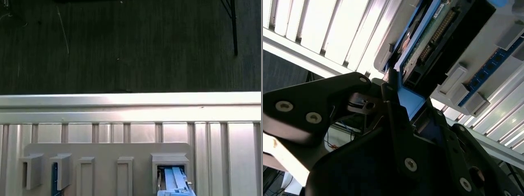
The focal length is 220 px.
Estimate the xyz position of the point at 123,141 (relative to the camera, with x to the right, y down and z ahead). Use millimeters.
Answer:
(-8, 52, 269)

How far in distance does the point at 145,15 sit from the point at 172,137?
0.91 m

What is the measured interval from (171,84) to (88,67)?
39.9 cm

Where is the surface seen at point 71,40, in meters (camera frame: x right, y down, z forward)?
(-0.284, -0.276, 1.093)

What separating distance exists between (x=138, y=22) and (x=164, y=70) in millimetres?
262

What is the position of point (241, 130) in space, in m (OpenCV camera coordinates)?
(0.136, 0.039, 0.265)

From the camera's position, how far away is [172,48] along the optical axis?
1045mm

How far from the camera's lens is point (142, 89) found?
3.444 feet

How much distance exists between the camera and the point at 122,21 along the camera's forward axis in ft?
3.53

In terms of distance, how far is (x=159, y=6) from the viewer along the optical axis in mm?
1062

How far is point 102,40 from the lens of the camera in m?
1.08

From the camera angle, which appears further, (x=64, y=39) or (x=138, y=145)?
(x=64, y=39)

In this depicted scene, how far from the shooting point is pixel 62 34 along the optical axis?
43.28 inches

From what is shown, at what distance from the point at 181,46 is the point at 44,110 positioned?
877mm

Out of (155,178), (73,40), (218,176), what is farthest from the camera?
(73,40)

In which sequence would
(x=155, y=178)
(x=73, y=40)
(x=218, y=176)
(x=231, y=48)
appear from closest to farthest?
(x=155, y=178)
(x=218, y=176)
(x=231, y=48)
(x=73, y=40)

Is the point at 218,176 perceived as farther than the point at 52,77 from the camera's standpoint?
No

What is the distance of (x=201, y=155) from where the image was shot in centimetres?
26.6

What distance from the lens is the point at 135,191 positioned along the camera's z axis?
0.26 metres

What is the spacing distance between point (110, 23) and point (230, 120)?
924 millimetres

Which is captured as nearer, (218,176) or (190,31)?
(218,176)

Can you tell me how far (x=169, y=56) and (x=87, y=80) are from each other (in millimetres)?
406

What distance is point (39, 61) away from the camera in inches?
43.39
